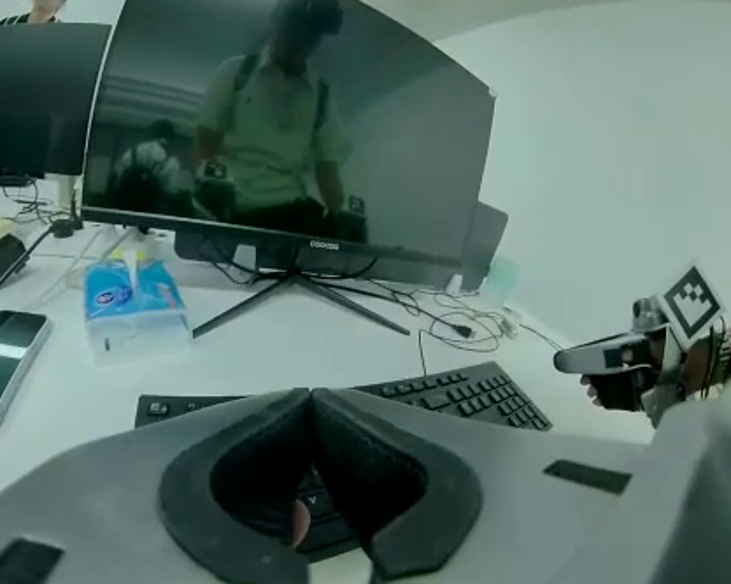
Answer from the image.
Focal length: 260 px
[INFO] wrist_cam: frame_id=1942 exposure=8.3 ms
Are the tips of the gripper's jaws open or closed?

The tips of the gripper's jaws are closed together.

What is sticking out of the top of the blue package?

A white tissue is sticking out of the top of the blue package.

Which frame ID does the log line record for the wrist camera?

The log line records frame ID 1942.

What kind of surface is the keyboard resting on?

A white desk

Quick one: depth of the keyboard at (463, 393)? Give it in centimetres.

29.6 cm

